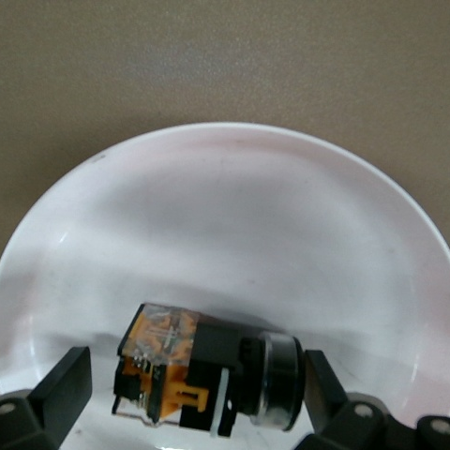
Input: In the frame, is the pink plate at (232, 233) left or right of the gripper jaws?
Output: Right.
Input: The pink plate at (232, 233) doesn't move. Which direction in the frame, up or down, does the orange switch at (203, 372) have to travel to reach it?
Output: Up.
